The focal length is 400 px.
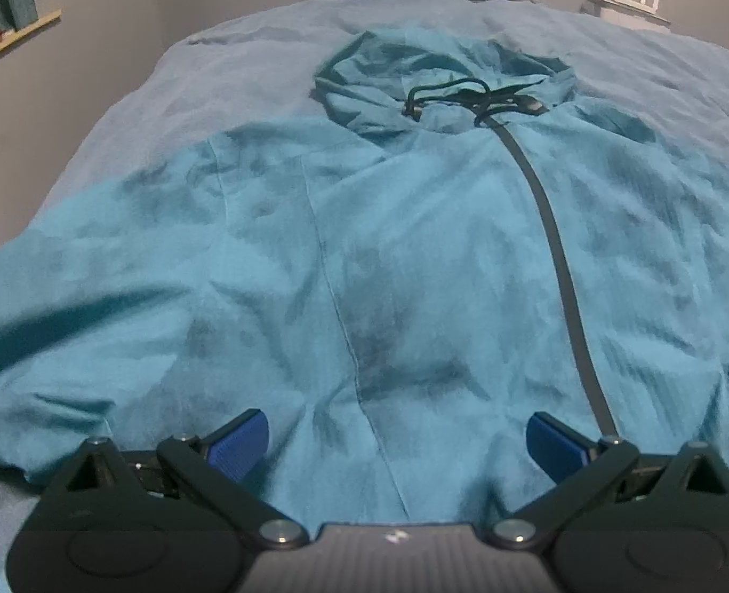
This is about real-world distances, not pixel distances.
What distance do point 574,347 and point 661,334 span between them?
0.241 ft

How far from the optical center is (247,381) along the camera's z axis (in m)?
0.219

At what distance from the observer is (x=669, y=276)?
0.835ft

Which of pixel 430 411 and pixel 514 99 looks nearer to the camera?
pixel 430 411

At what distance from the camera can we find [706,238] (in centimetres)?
26.9

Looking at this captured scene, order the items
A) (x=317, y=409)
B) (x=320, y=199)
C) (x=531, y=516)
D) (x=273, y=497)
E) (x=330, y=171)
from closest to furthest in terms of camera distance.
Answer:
(x=531, y=516), (x=273, y=497), (x=317, y=409), (x=320, y=199), (x=330, y=171)

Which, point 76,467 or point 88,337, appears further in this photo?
point 88,337

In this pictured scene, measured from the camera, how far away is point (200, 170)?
0.313 metres

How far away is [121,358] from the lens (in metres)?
0.200

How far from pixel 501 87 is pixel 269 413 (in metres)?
0.464

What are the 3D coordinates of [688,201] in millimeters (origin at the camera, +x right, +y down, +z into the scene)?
(302, -96, 278)

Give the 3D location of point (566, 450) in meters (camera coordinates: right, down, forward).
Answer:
(0.061, 0.047, 0.105)

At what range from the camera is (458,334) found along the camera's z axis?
24.0 cm

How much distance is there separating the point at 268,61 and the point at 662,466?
0.709 metres

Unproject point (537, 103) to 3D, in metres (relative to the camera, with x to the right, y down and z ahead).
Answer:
(0.203, -0.236, 0.412)

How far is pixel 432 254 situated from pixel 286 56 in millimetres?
536

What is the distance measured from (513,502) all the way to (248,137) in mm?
349

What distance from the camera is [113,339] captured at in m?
0.207

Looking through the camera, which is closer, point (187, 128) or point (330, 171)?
point (330, 171)

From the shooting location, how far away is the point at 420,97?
426 millimetres

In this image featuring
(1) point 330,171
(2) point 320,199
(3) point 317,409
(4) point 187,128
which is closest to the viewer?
(3) point 317,409

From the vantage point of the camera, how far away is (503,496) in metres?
0.190

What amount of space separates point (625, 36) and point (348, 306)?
3.442ft
